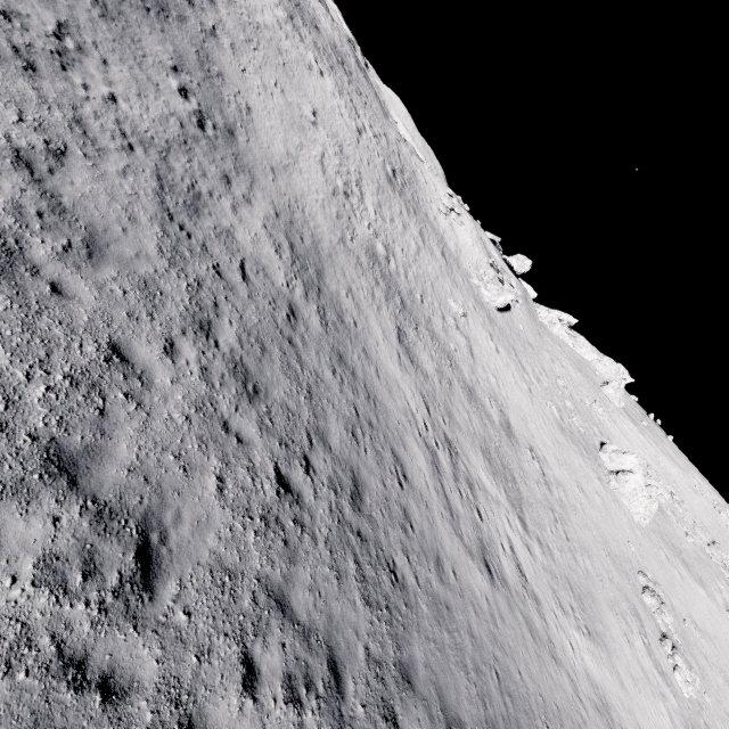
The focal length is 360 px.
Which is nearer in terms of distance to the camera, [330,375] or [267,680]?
[267,680]

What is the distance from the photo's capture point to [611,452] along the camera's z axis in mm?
34219

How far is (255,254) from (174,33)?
9553 millimetres

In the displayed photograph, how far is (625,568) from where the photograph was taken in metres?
25.1

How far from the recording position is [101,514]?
16.6 ft

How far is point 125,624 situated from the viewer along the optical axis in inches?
185

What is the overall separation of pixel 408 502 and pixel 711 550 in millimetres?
43086

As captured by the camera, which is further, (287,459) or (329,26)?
(329,26)

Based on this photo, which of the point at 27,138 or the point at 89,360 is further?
the point at 27,138

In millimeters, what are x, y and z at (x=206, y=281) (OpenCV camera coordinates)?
(-4027, -2108, 9305)

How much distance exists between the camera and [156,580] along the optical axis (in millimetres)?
5215

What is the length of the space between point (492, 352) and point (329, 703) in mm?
28339

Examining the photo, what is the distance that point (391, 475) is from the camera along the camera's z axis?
12102mm

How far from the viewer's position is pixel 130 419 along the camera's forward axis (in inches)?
238

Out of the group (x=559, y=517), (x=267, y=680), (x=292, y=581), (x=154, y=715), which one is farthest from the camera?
(x=559, y=517)

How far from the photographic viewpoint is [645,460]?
4138cm

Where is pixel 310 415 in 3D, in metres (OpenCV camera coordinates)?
(-1.50, 1.41, 10.13)

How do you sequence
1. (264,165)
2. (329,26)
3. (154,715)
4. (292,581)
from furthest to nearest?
(329,26) > (264,165) > (292,581) > (154,715)

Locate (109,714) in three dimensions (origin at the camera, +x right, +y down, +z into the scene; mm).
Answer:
(-2917, 4013, 4176)

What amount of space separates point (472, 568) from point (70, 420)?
1336 cm

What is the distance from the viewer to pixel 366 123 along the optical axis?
32.0m

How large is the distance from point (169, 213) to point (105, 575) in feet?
27.1

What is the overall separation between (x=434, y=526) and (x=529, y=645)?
630cm
